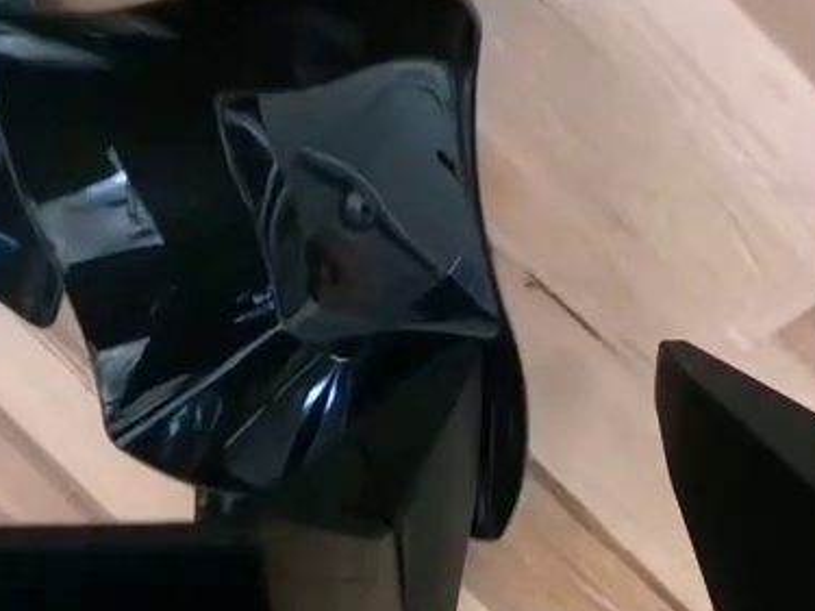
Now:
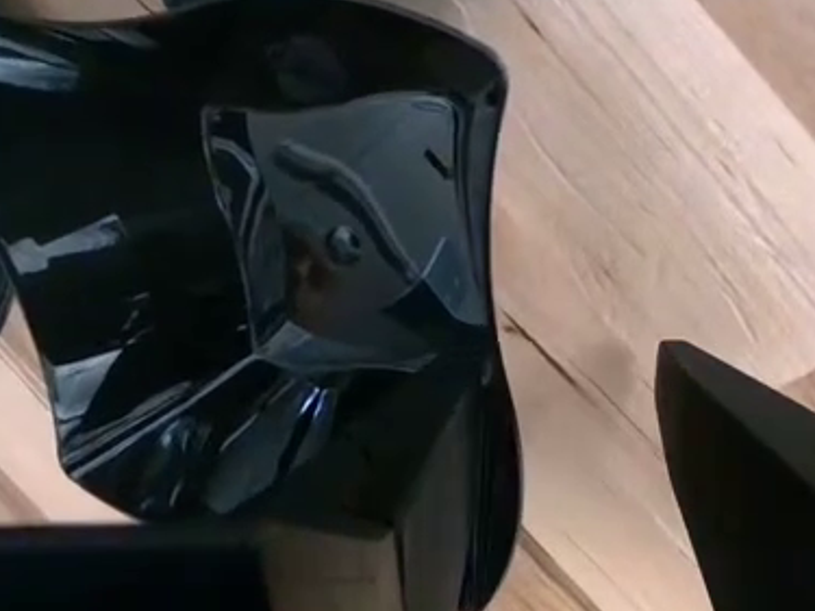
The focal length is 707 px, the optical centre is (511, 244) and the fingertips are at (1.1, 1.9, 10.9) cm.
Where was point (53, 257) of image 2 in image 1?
[92, 245]
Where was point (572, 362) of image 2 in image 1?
[589, 309]
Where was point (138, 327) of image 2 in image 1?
[167, 310]
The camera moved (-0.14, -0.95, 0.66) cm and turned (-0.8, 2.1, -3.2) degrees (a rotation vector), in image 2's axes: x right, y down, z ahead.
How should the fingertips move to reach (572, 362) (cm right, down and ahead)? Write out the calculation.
In image 1: (589, 309)
Lens distortion: small
Without the rotation = (589, 309) rotated by (0.8, -2.1, 3.2) degrees = (559, 302)
Shift in y = 302 - 362 = -60 px
Pixels from centre = 302 - 244 = 58 px
Depth = (focal length * move down - pixels from centre * move ahead) / shift = (707 * (-0.95) - 58 * 0.66) / (-60) = (-671.65 - 38.28) / (-60) = -709.93 / (-60) = 11.8 cm
Right of the camera = (x - centre x) * depth / focal length = (572 - 511) * 11.8 / 707 = 1.0 cm
Down from the camera = (y - centre y) * depth / focal length = (362 - 244) * 11.8 / 707 = 2.0 cm
Offset = (right, down, depth) - fingertips = (1.0, 2.0, 11.8) - (1.1, 1.9, 10.9) = (-0.1, 0.1, 0.9) cm
Between the fingers? maybe
